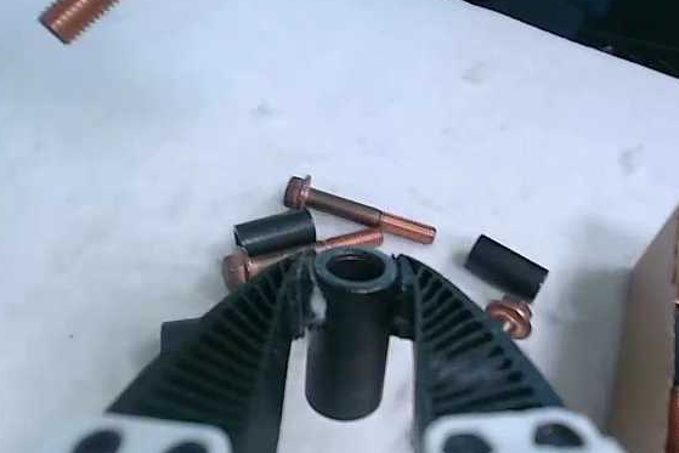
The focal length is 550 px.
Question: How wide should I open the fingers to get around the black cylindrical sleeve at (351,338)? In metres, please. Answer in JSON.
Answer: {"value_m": 0.018}

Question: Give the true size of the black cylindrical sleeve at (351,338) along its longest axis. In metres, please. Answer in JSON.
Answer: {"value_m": 0.041}

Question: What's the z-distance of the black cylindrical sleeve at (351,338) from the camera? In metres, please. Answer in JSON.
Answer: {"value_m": 0.122}

